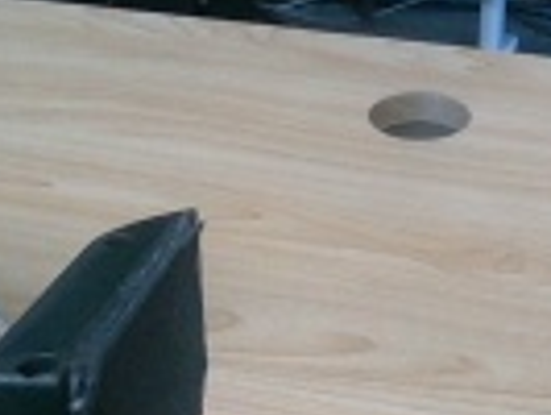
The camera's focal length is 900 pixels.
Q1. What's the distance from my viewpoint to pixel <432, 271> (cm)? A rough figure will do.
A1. 34 cm

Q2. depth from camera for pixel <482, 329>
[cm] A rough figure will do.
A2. 31 cm

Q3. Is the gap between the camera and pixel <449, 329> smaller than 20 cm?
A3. no

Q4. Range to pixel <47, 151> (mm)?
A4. 436 mm

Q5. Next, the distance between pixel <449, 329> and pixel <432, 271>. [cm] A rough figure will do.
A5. 3 cm

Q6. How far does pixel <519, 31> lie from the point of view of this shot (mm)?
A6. 1956 mm

